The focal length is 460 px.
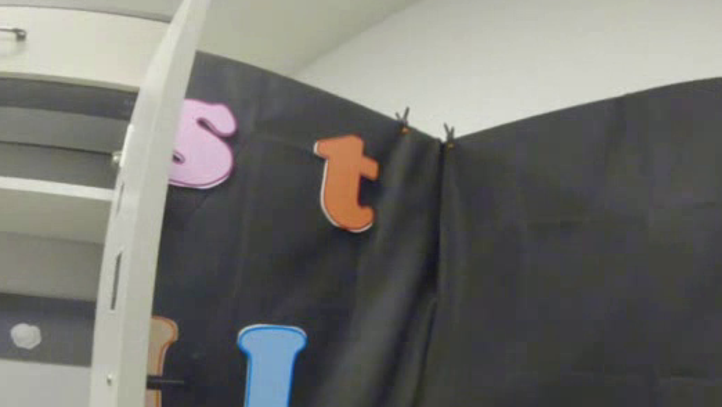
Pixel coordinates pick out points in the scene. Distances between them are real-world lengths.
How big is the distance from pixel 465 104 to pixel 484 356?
0.925m

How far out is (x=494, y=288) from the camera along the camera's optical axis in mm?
953

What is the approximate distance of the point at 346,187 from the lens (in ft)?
3.446

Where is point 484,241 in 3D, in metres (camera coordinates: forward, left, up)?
(1.024, -0.295, -0.089)

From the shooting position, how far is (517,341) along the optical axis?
85.5 cm

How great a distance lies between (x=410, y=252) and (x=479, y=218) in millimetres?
199

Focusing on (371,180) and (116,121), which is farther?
(371,180)

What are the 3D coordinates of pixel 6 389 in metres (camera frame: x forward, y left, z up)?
(0.472, 0.561, -0.302)

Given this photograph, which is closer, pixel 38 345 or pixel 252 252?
pixel 38 345

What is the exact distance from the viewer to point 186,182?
84.2 centimetres

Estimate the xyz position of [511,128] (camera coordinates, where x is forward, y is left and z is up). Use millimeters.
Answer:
(1098, -389, 237)

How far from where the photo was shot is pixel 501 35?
56.79 inches

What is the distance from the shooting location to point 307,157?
103.3 centimetres

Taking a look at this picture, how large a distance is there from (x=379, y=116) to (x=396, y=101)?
52.8 cm

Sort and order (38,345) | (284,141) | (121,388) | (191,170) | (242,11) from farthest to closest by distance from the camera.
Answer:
(242,11), (284,141), (191,170), (38,345), (121,388)

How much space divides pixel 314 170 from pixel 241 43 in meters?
1.565

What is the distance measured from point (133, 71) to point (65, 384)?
561 millimetres

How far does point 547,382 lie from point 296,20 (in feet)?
6.699

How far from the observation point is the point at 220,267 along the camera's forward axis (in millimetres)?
840

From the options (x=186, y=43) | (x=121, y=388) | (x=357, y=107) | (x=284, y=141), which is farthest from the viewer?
(x=357, y=107)

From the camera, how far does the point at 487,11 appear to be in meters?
1.531

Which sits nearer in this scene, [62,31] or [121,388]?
[121,388]

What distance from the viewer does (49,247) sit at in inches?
23.42
